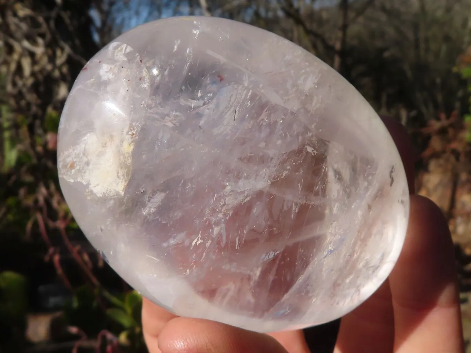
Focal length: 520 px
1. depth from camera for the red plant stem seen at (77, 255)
35.6 cm
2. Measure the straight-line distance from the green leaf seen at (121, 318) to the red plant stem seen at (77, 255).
5.5 cm
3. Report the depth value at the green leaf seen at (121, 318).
33.7 cm
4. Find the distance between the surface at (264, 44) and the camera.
23.2 cm
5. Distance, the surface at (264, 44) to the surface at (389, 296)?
13.9 cm
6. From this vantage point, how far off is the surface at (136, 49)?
23.2 cm
